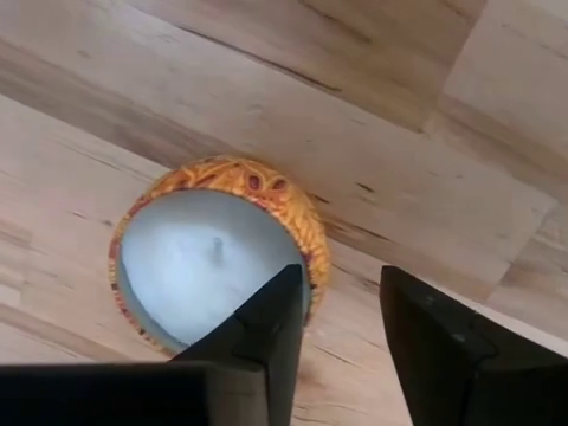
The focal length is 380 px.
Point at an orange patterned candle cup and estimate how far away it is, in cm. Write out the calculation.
Location: (224, 224)
Edge pixels: (110, 278), (320, 221)
Span in pixels = √((320 − 110)² + (278 − 221)²) = 218 px
Real span ≈ 6.1 cm
Depth = focal length × real span ÷ span in pixels = 380 × 6.1 ÷ 218 = 10.6 cm
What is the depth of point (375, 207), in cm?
13.1
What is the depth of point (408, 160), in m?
0.124
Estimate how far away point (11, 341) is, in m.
0.170
